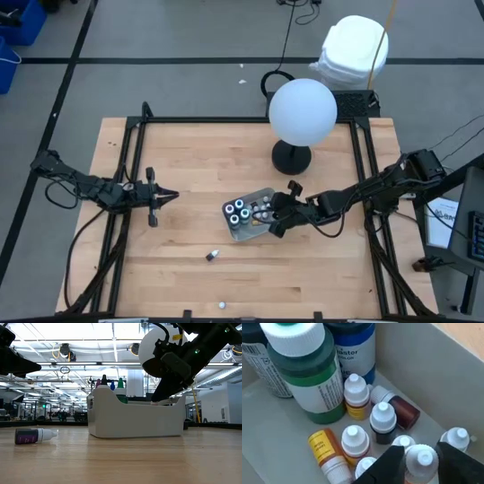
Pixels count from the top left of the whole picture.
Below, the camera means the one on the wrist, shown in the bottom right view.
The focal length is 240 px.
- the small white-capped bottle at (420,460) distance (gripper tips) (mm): 11
